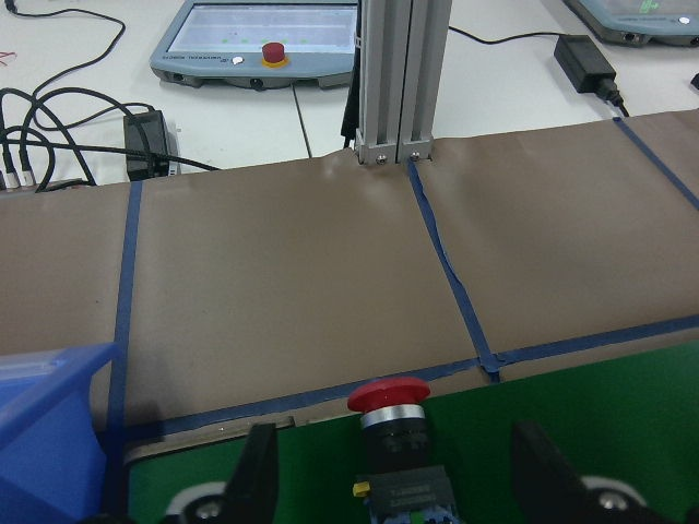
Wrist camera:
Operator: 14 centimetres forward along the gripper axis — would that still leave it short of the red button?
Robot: no
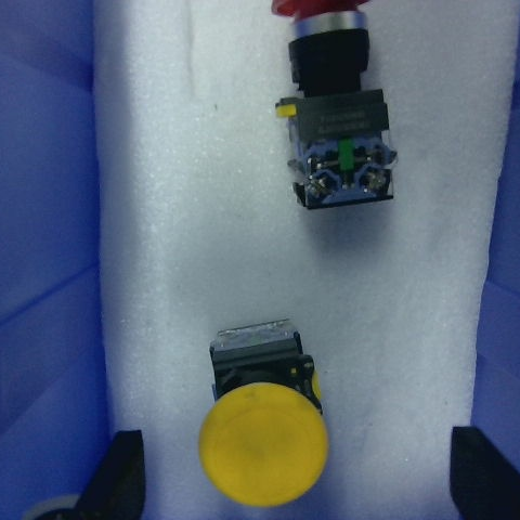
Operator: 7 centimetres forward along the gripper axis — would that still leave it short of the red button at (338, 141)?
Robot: no
